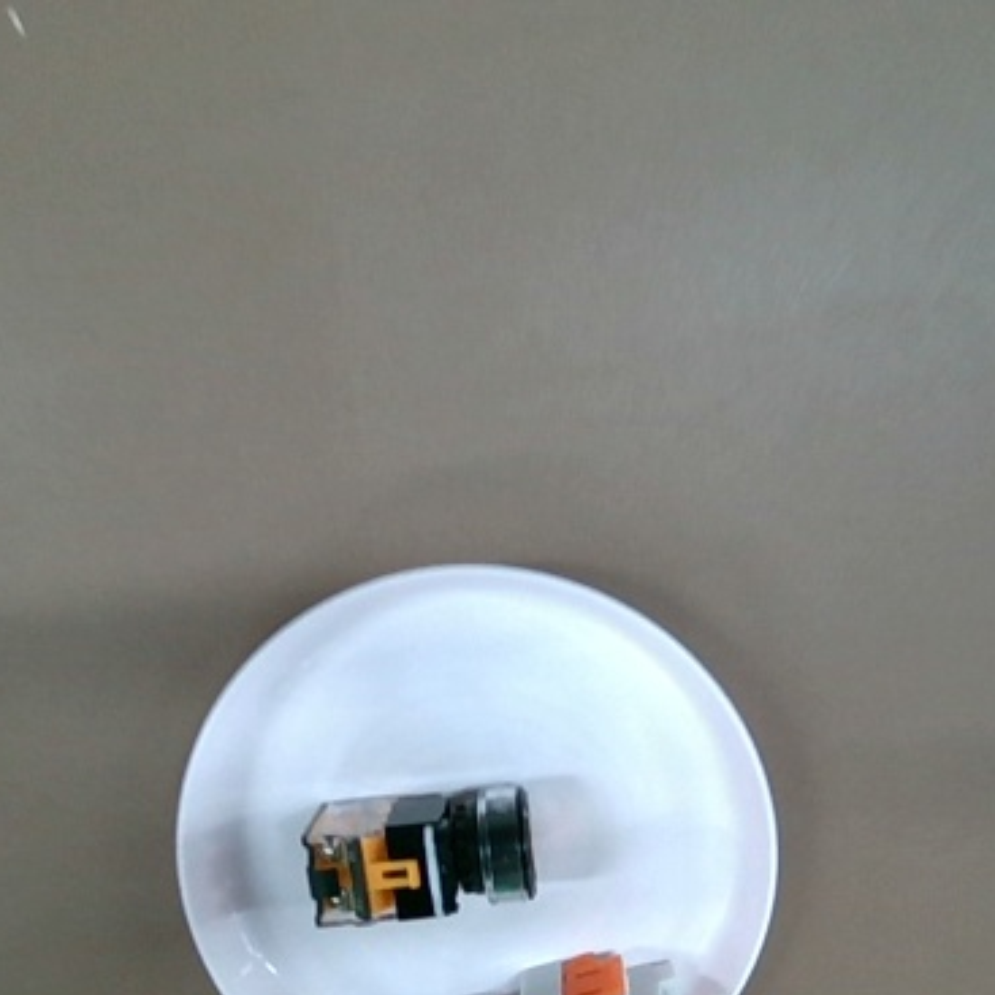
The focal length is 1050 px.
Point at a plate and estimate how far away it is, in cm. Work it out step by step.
Pixel: (454, 676)
Edges: (180, 849), (774, 849)
Span in the image = 774 - 180 = 594 px
Real span ≈ 18.3 cm
Distance from the camera = focal length * real span / span in the image = 1050 * 18.3 / 594 = 32.3 cm
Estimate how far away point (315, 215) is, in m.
0.31
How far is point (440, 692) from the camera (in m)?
0.33
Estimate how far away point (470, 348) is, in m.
0.31
